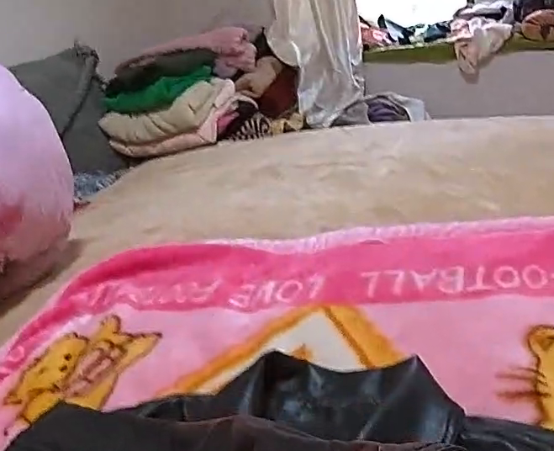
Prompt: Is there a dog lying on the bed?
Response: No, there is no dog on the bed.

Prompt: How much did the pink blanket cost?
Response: Can't tell from the photo.

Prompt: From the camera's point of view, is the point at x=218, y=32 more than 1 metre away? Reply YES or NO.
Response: YES

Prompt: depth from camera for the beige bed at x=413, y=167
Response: about 1.05 metres

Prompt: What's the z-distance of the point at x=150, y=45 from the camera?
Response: about 2.83 metres

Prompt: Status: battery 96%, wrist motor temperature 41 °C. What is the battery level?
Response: 96%

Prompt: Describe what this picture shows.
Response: A bed with a beige cover has a pink cartoon-cat blanket and a shiny black item on it, with a pile of folded fabrics and a pale curtain in the background.

